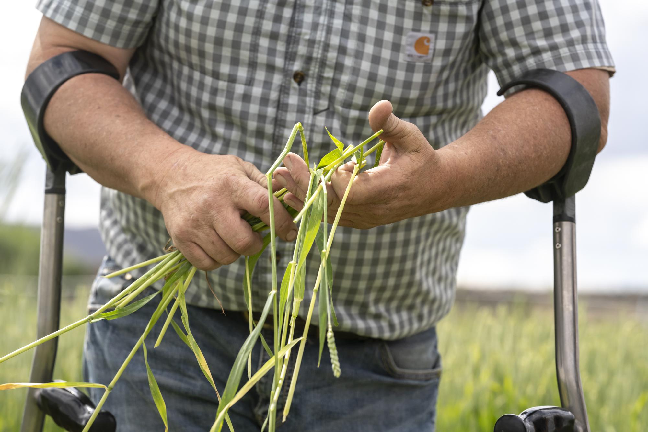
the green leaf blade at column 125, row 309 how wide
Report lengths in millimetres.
About 9 mm.
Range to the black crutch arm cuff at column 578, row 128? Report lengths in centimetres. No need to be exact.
About 103 cm.
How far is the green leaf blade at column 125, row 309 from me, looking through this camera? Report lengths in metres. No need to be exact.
About 0.92 m.
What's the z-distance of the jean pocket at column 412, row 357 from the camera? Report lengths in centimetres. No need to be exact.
About 124 cm.
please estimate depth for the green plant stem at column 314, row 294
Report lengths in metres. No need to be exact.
About 0.81 m.
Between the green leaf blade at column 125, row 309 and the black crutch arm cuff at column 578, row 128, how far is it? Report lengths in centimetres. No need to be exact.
About 53 cm.
